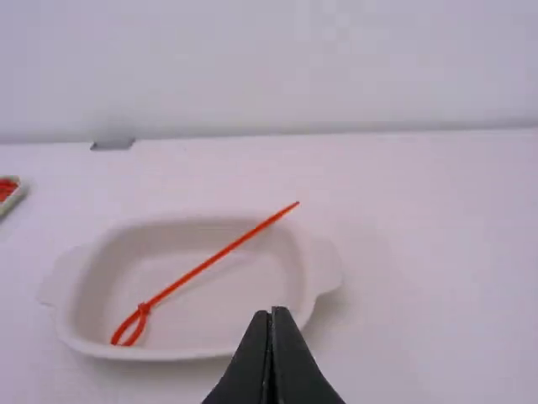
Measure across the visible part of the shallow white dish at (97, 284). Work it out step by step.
Physical size: about 22.8 cm
Opposite edges: (48, 305), (340, 268)
Size in the image = sqrt((340 - 48)^2 + (305 - 268)^2) = 294 px
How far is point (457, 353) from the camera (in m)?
0.25
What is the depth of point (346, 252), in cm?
34.0
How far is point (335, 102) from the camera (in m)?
0.54
